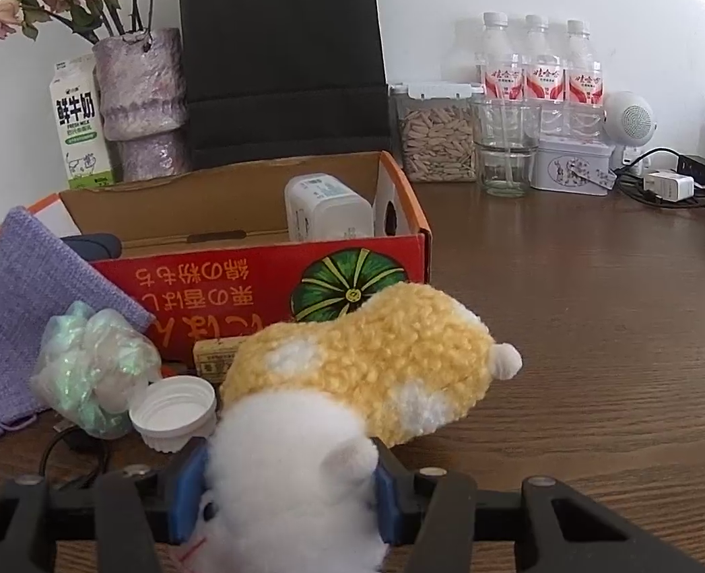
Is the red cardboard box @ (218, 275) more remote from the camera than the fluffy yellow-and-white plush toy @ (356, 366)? Yep.
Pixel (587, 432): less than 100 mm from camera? Nope.
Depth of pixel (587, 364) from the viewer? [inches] About 10.2 in.
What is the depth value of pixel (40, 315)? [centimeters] About 23.3 cm.
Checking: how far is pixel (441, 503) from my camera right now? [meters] About 0.082 m.
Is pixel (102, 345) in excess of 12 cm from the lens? Yep.
